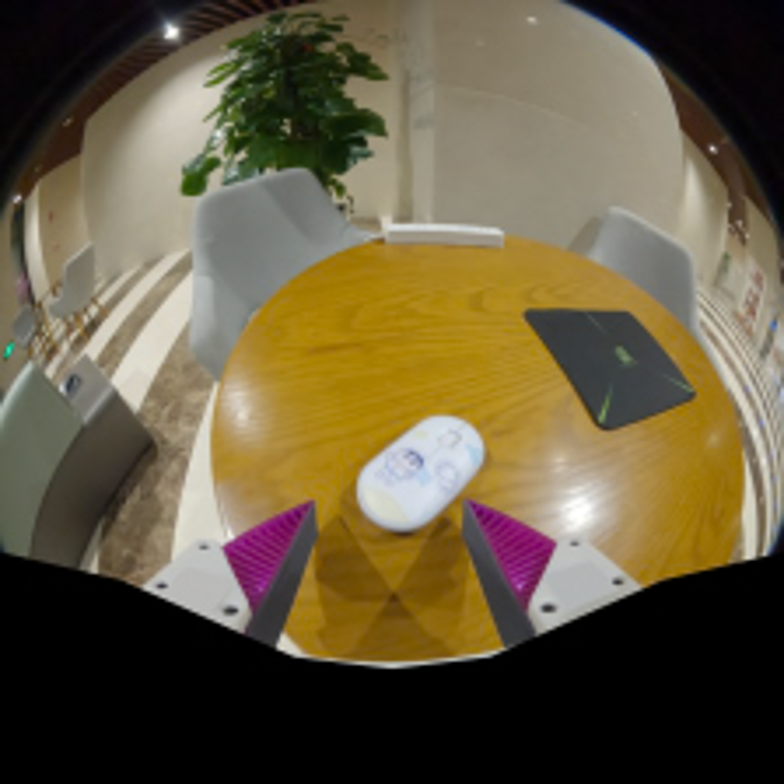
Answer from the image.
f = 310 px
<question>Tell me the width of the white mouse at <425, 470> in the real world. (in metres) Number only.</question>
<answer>0.056</answer>
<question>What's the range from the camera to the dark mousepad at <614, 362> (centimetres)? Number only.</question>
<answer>30.7</answer>
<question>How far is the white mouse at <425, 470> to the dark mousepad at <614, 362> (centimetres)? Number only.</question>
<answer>29.1</answer>
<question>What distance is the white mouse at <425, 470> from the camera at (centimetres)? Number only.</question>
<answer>19.9</answer>
